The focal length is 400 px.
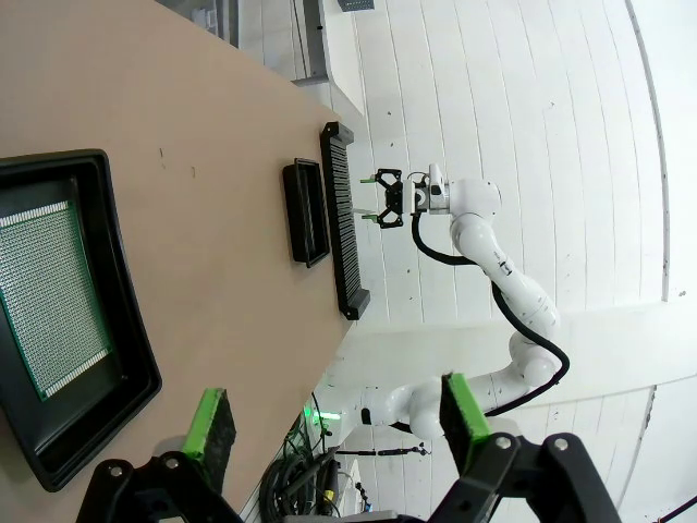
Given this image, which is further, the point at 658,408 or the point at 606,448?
the point at 606,448

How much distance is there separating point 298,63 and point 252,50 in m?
0.32

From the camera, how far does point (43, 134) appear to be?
200mm

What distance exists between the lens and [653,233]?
1.76m

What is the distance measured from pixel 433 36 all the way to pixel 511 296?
1617 mm

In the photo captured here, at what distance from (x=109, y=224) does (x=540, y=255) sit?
2.07 m

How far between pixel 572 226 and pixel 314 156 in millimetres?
1650

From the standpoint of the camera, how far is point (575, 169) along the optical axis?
1.82 metres

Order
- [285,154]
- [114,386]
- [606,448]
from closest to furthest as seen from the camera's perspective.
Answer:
1. [114,386]
2. [285,154]
3. [606,448]

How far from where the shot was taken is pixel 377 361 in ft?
7.20

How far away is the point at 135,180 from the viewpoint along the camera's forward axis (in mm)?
301

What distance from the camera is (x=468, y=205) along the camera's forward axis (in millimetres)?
907

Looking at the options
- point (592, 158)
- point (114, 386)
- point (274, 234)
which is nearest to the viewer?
point (114, 386)

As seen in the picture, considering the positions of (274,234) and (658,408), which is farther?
(658,408)

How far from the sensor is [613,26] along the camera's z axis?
158.2cm

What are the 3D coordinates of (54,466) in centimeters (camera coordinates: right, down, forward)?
(-17.8, 12.2, 17.0)

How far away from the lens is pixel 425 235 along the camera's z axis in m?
2.06

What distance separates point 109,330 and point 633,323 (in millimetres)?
2401

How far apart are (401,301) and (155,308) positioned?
1879mm

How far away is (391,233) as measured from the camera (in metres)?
2.08

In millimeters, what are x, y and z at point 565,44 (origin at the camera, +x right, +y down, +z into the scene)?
(1212, -1225, 1694)

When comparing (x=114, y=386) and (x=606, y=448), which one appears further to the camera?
(x=606, y=448)

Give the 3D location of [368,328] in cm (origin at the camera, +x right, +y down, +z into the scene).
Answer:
(12.6, 35.4, 220.7)
